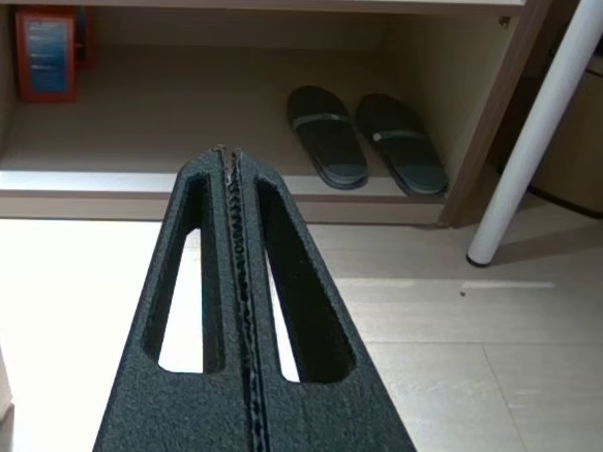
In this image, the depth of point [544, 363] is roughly 105 centimeters.
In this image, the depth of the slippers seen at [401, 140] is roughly 124 centimeters.
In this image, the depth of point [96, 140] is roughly 117 centimeters.
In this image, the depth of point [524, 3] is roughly 96 centimeters.
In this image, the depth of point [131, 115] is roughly 122 centimeters.
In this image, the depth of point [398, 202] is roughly 119 centimeters.
